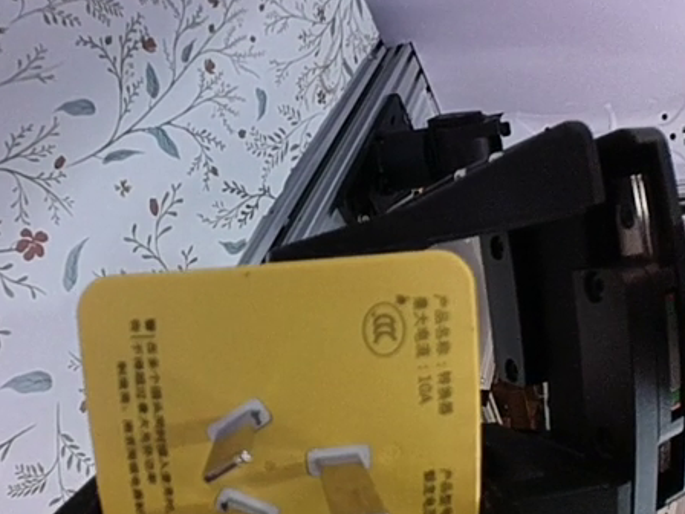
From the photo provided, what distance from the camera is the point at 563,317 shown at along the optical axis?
0.455 feet

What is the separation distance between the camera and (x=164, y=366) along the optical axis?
7.0cm

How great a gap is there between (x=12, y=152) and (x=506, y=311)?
0.24 meters

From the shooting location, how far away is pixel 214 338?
71mm

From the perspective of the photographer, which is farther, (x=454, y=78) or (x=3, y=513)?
(x=454, y=78)

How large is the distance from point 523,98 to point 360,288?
68.3 centimetres

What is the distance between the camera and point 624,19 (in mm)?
517

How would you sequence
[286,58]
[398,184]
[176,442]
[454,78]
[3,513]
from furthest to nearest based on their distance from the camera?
[454,78] > [398,184] > [286,58] > [3,513] > [176,442]

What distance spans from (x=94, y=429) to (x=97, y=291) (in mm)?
21

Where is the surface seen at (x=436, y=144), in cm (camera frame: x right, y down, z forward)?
(9.2, -10.7, 49.1)

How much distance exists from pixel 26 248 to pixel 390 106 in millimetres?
444

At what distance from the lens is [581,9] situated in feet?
1.74

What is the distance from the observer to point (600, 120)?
443 mm

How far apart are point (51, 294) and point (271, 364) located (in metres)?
0.23

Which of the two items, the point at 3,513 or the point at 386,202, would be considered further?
the point at 386,202

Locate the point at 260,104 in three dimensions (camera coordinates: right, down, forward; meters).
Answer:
(-0.064, -0.121, 0.401)

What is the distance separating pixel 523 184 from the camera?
10.9 cm

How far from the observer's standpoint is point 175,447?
69 millimetres

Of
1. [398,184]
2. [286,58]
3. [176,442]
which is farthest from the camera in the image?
[398,184]

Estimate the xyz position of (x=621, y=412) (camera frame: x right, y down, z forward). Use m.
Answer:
(0.068, 0.038, 0.111)

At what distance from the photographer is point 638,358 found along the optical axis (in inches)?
4.24

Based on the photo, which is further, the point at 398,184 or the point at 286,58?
the point at 398,184

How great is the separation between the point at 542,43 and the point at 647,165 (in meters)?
0.56
